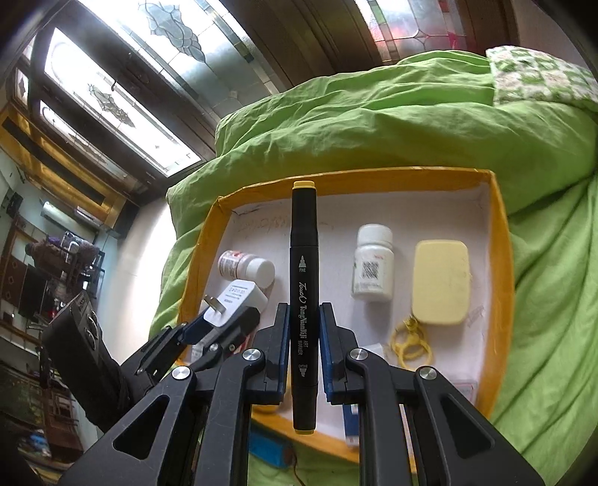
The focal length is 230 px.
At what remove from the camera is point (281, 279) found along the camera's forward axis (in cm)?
23.9

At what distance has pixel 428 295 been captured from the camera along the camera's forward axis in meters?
0.146

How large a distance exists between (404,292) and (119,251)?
2.866 metres

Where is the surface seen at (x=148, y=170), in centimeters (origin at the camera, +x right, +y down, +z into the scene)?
(-126.2, -68.0, 150.5)

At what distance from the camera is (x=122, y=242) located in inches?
82.97

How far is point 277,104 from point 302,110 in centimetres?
7.0

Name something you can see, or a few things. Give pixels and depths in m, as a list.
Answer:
- black art marker (304, 261): 0.113 m
- pale yellow case (441, 285): 0.143 m

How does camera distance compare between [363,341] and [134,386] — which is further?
[363,341]

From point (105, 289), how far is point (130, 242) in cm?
75.9

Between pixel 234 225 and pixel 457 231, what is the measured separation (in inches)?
10.48

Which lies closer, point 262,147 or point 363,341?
point 363,341

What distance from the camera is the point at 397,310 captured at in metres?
0.172

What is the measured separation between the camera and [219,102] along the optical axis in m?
0.909

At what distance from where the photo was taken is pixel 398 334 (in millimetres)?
162

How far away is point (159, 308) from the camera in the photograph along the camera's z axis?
0.309m

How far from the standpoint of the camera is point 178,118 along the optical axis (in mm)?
1005

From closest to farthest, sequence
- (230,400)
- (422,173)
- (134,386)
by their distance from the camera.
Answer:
1. (230,400)
2. (134,386)
3. (422,173)

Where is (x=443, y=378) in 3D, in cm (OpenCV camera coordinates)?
(4.9, 4.3, 5.9)
